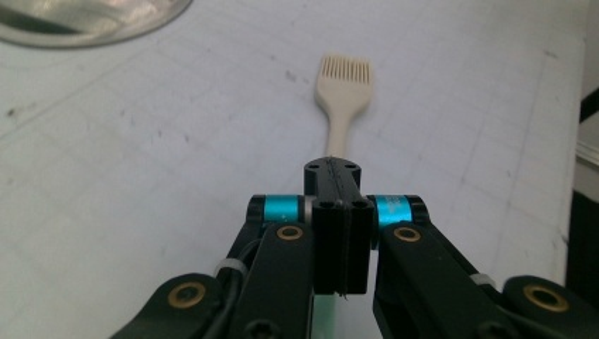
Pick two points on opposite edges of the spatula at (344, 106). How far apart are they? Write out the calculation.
True size ≈ 2.7 cm
Edge pixels: (316, 102), (363, 110)
Apparent size = √((363 − 316)² + (110 − 102)²) = 48 px
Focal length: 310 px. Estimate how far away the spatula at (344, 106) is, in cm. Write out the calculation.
Depth = focal length × true size / apparent size = 310 × 2.7 / 48 = 17.4 cm
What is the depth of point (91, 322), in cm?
10.8
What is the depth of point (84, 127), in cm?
15.5
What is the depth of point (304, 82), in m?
0.186
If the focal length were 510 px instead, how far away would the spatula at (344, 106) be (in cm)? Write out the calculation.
Depth = focal length × true size / apparent size = 510 × 2.7 / 48 = 28.7 cm
